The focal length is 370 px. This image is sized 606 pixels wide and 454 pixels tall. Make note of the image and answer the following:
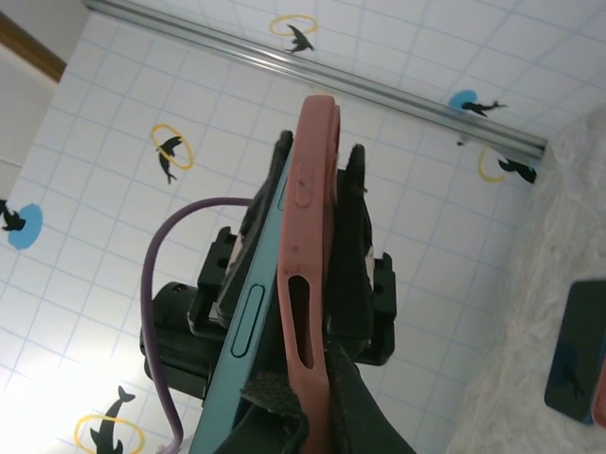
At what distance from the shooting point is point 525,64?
0.524 metres

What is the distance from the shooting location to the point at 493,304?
0.689m

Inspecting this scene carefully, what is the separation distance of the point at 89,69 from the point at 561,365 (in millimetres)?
948

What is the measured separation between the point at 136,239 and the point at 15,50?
1722mm

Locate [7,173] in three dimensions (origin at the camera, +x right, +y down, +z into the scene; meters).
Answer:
(-1.685, -0.304, 2.060)

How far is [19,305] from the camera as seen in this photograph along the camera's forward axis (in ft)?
2.375

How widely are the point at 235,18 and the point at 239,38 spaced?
57 mm

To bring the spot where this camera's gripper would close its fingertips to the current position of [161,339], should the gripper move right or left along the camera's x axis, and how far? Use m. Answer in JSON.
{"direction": "left", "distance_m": 0.097}

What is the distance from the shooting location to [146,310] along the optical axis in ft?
0.781

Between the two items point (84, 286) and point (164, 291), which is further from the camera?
point (84, 286)

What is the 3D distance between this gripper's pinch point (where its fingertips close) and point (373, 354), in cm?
9.2

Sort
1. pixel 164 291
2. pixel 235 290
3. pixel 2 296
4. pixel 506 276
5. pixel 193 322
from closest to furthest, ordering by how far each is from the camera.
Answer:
pixel 235 290 → pixel 193 322 → pixel 164 291 → pixel 506 276 → pixel 2 296

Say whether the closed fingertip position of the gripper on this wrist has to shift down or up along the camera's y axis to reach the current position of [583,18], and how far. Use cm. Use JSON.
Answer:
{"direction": "up", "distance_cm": 27.5}

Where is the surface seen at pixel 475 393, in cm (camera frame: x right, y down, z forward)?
(26.5, 26.1, 57.5)

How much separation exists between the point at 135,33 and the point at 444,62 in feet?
2.040

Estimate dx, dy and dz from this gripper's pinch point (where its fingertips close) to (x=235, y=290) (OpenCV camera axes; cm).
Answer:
(-3.1, -0.9, 5.4)

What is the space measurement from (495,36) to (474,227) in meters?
0.340

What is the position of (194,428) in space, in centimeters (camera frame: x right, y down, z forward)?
(-20.5, 36.9, 67.3)

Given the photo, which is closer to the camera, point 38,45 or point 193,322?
point 193,322

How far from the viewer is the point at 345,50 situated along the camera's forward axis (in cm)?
65.1

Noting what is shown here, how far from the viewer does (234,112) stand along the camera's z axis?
0.747 metres

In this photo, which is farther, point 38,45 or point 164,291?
point 38,45

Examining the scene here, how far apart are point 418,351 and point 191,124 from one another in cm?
62.3

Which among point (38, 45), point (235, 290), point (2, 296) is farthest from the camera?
point (38, 45)

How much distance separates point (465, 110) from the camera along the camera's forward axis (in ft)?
2.269

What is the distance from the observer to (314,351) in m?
0.082

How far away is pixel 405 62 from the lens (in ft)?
2.039
